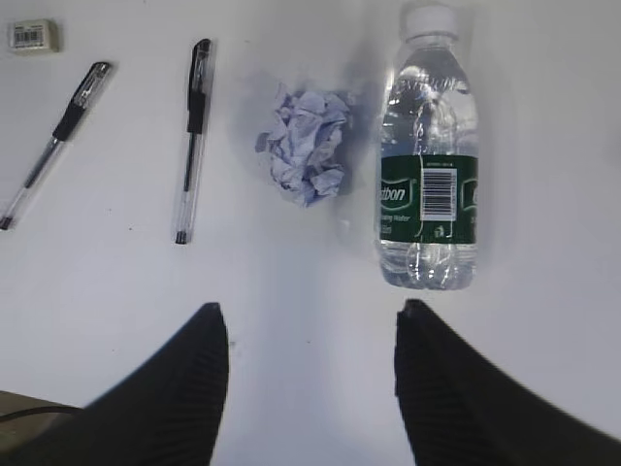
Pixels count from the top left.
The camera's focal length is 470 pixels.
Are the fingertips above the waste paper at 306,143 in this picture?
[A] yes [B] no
B

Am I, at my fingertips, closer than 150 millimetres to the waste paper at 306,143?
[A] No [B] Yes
A

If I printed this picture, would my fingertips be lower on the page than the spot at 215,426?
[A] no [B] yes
A

